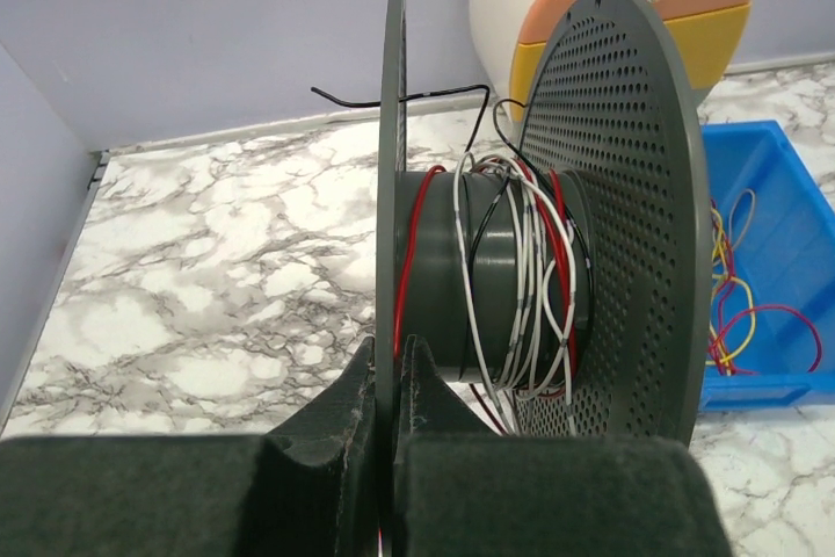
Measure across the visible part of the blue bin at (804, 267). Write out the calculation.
Actual size ≈ 20.7 cm
Opposite edges: (795, 405), (798, 157)
Size in pixels = √((798 - 795)² + (405 - 157)²) = 248 px
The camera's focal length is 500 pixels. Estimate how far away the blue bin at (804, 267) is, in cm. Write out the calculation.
Depth = focal length × actual size / size in pixels = 500 × 20.7 / 248 = 41.7 cm
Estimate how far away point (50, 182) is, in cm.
63.2
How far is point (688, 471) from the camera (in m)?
0.033
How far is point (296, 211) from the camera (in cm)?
59.2
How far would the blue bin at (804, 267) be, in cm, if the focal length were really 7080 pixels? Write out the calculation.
Depth = focal length × actual size / size in pixels = 7080 × 20.7 / 248 = 591.0 cm
